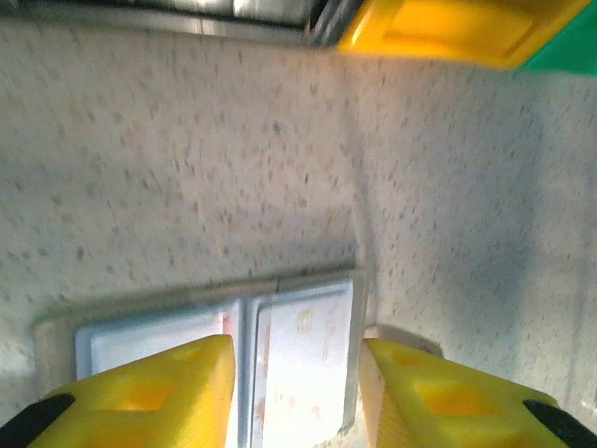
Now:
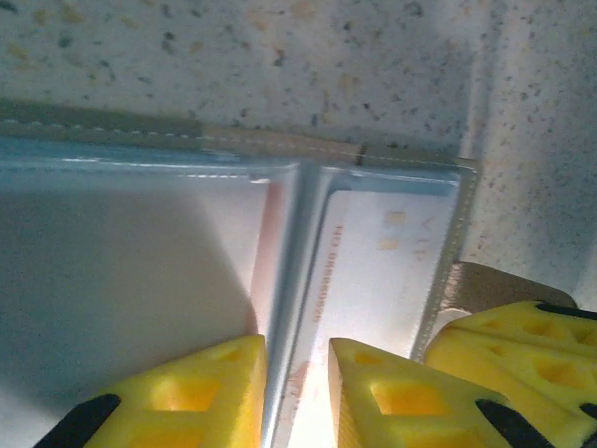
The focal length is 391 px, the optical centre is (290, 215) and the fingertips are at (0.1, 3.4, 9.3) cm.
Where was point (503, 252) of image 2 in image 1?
[419, 311]
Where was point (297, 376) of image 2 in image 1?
[259, 407]
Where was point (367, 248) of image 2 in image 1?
[290, 334]
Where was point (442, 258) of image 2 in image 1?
[352, 329]
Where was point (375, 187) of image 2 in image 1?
[289, 300]
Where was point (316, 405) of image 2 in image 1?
[276, 424]
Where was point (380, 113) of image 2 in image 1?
[290, 257]
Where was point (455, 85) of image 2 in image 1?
[340, 228]
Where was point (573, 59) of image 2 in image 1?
[439, 182]
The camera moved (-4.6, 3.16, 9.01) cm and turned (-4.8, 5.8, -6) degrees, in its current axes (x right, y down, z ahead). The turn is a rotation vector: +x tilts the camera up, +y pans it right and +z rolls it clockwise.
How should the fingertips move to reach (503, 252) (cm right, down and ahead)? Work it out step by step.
Same point in image 1: (419, 311)
Lens distortion: small
Corrected for the turn = (419, 311) rotated by (4.8, -5.8, 6) degrees = (366, 285)
Parallax in x = 366 - 503 = -137 px
Pixels from centre = 366 - 290 = 76 px
Depth = (focal length * move right - pixels from centre * move ahead) / parallax = (391 * (-4.6) - 76 * 9.01) / (-137) = (-1798.6 - 684.76) / (-137) = -2483.36 / (-137) = 18.1 cm
Right of the camera = (x - centre x) * depth / focal length = (503 - 290) * 18.1 / 391 = 9.9 cm
Down from the camera = (y - centre y) * depth / focal length = (252 - 215) * 18.1 / 391 = 1.7 cm
From the fingertips = (right, down, depth) - fingertips = (9.9, 1.7, 18.1) - (0.1, 3.4, 9.3) = (9.8, -1.7, 8.8) cm
Between the fingers? no
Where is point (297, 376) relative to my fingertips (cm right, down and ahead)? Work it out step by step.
Same point in image 1: (259, 407)
Lens distortion: small
Corrected for the turn = (259, 407) rotated by (4.8, -5.8, 6) degrees = (203, 364)
Parallax in x = 203 - 297 = -94 px
Pixels from centre = 203 - 290 = -87 px
Depth = (focal length * move right - pixels from centre * move ahead) / parallax = (391 * (-4.6) - (-87) * 9.01) / (-94) = (-1798.6 - (-783.87)) / (-94) = -1014.73 / (-94) = 10.8 cm
Right of the camera = (x - centre x) * depth / focal length = (297 - 290) * 10.8 / 391 = 0.2 cm
Down from the camera = (y - centre y) * depth / focal length = (376 - 215) * 10.8 / 391 = 4.4 cm
From the fingertips = (right, down, depth) - fingertips = (0.2, 4.4, 10.8) - (0.1, 3.4, 9.3) = (0.1, 1.0, 1.5) cm
Between the fingers? maybe
